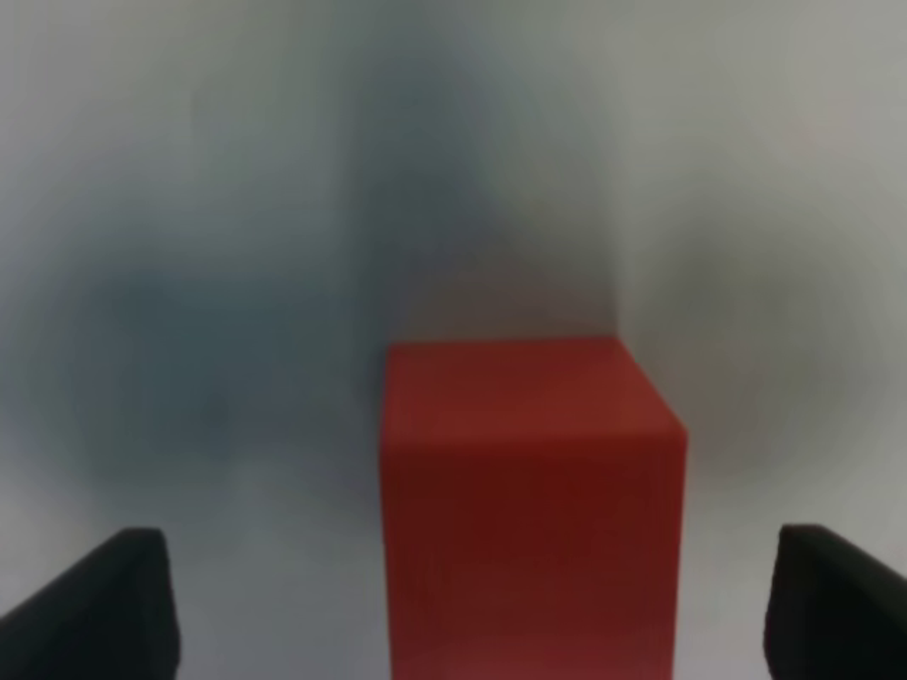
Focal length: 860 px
> Where along the depth axis is the red block, counting from the camera, in inches? Format: JSON
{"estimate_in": 5}
> Would you say the end effector should go up or down, in its camera view, to point directly at the red block? Format: JSON
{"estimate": "up"}
